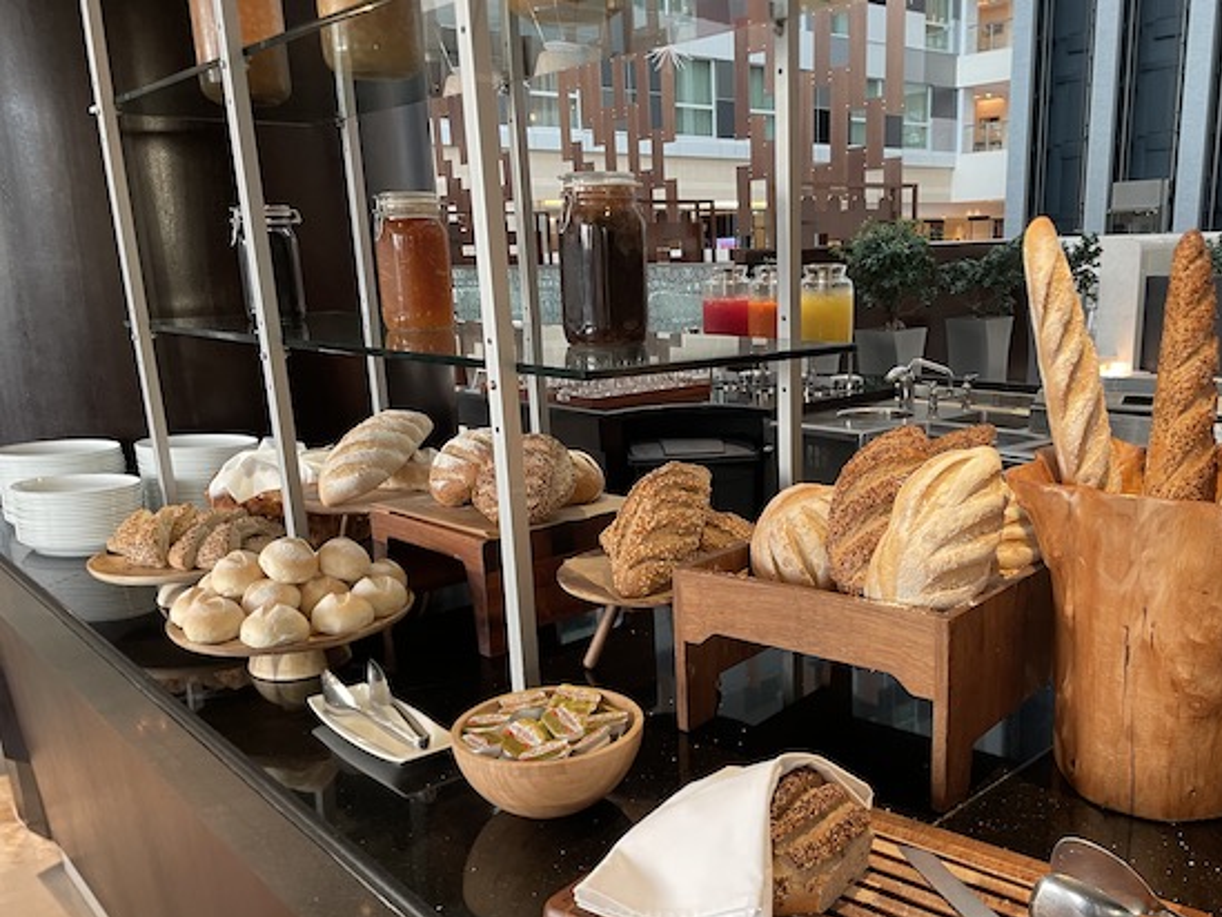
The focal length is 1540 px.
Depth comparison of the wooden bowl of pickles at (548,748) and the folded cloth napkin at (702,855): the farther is the wooden bowl of pickles.
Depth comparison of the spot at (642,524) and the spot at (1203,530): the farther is the spot at (642,524).
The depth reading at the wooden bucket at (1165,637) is 4.1 ft.
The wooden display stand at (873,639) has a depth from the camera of 4.4 ft.
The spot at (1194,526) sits 3.9 ft from the camera.
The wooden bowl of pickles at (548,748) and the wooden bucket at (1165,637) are 1.7 ft apart.
